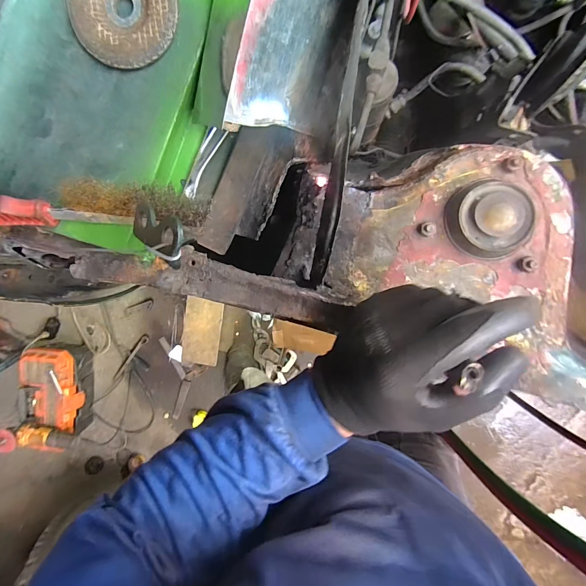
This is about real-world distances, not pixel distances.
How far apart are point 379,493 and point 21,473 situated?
1.841 meters

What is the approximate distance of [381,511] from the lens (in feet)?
0.966

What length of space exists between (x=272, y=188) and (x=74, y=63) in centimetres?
22.1

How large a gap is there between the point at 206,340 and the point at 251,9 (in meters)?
0.937

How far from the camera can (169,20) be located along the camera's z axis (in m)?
0.234

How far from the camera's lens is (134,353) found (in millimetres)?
1326

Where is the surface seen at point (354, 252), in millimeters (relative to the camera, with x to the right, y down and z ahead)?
(66, -45, 371)

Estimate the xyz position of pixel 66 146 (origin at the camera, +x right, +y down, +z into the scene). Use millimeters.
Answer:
(-191, -124, 258)

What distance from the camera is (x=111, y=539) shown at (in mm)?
235

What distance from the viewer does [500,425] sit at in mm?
1375

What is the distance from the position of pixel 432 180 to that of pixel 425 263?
8.5 cm

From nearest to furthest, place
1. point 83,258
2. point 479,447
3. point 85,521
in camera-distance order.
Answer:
point 85,521
point 83,258
point 479,447

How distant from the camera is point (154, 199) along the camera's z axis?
23.9 centimetres

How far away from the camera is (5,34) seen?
0.227m

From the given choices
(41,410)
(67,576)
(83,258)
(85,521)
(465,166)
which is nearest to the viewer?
(67,576)

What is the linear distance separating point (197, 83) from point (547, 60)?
32.8cm

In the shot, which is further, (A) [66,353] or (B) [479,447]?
(B) [479,447]

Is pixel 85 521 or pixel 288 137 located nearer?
pixel 85 521

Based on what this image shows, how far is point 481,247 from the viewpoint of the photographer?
330 mm

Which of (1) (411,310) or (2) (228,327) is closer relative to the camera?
(1) (411,310)

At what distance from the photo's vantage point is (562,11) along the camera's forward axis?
0.499 m

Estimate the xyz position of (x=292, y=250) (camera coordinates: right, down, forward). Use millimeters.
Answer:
(-2, -49, 383)

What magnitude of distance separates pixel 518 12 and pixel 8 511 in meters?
2.346
